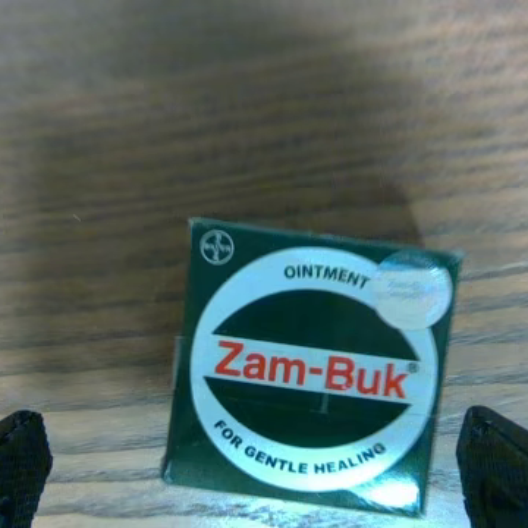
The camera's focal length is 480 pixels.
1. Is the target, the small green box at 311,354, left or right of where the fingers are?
right
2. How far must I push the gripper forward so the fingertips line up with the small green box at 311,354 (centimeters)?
approximately 1.7 cm
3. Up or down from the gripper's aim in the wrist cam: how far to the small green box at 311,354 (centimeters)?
0.7 cm up
